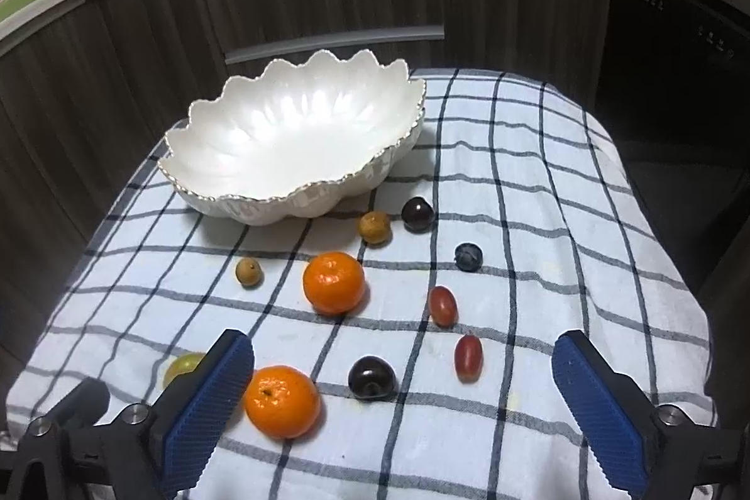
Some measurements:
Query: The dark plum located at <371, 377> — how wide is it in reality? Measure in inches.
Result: 1.1 inches
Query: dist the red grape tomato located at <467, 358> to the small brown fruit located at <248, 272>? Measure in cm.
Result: 18.0 centimeters
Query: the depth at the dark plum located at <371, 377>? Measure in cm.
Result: 21.5 centimeters
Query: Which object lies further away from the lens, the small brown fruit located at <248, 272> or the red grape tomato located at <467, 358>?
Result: the small brown fruit
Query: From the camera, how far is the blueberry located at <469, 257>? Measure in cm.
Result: 28.3 centimeters
